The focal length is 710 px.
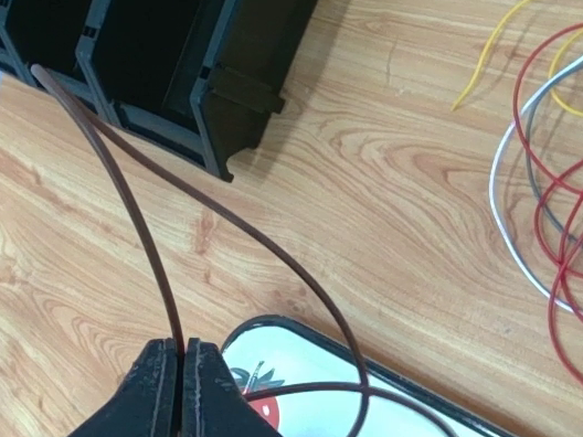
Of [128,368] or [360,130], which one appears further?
[128,368]

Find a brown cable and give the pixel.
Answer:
(134, 215)

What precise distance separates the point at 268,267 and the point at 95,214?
0.181 meters

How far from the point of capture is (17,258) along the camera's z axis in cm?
61.9

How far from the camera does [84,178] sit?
1.901 feet

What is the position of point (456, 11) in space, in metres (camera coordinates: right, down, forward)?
(0.087, -0.112, 0.416)

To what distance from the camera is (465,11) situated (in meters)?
0.414

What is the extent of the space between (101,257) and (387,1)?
0.282 metres

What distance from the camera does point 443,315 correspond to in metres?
0.393

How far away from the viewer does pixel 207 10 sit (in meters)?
0.521

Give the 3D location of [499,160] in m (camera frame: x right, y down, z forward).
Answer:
(0.104, -0.029, 0.389)

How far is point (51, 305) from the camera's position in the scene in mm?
582

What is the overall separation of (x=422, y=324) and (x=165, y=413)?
0.317 meters

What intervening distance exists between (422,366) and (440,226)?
0.076 meters

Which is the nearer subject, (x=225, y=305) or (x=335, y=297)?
(x=335, y=297)

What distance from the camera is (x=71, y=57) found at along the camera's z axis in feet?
1.961

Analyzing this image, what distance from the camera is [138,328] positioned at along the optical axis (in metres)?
0.519
